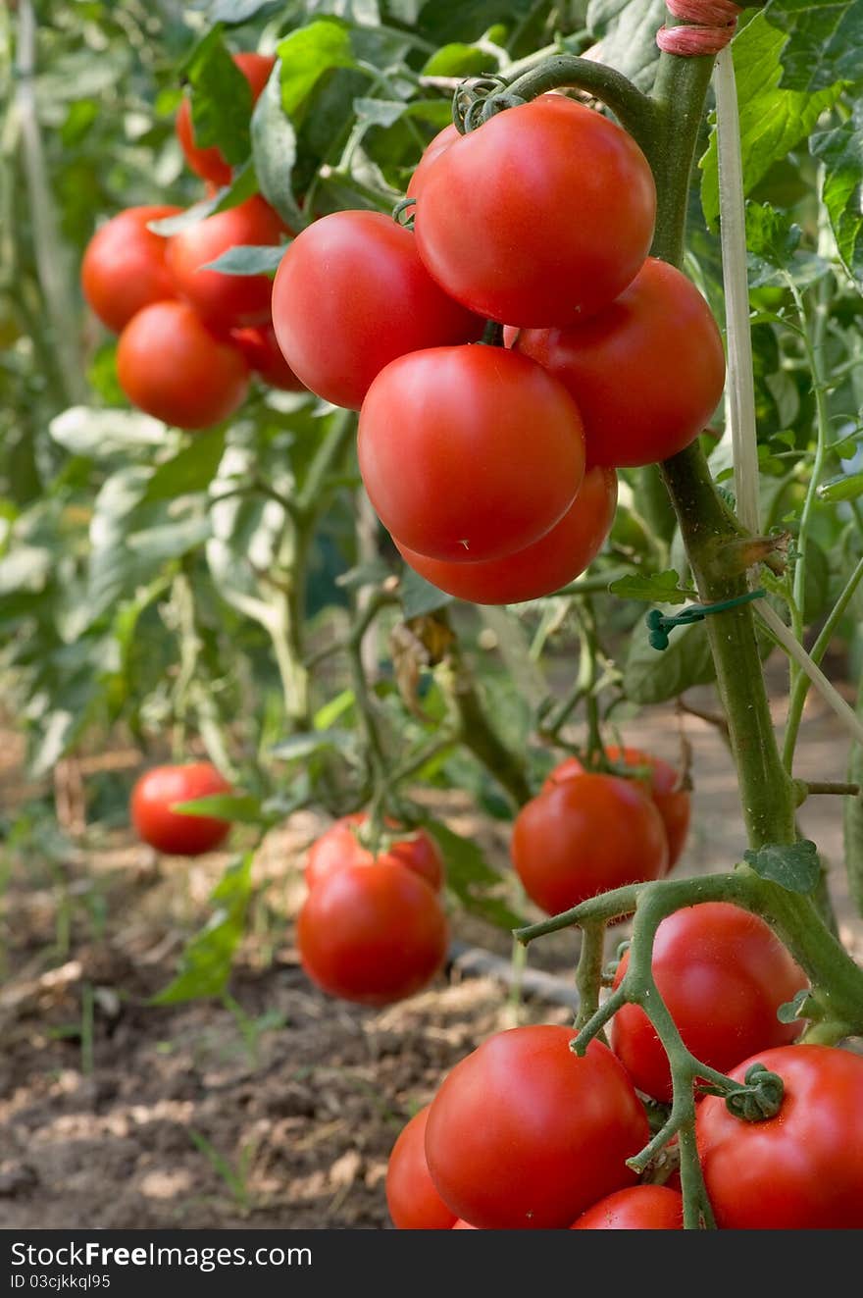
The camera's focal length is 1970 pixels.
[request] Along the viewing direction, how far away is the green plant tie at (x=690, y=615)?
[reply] 0.574 metres
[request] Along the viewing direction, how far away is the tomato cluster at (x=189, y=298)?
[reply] 0.979 metres
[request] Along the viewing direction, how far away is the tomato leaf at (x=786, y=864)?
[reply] 0.576 metres
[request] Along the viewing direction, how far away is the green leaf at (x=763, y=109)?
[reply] 0.641 metres
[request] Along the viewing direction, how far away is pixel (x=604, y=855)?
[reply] 0.870 metres
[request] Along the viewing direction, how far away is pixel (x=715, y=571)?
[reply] 0.570 metres
